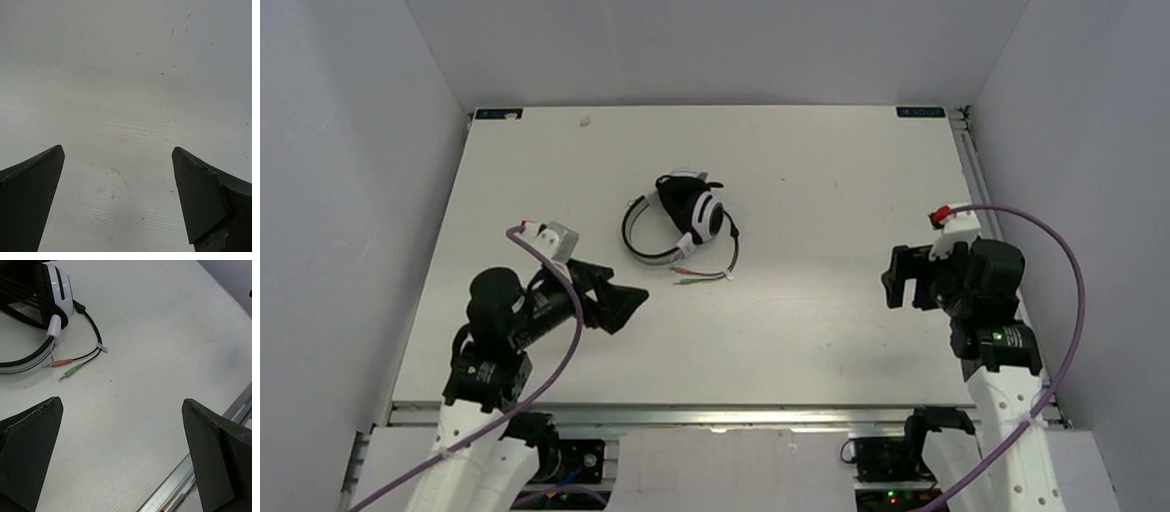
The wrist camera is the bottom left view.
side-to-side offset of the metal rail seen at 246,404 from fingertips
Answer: Right 27.2cm.
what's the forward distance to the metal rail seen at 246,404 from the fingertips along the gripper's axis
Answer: 19.2cm.
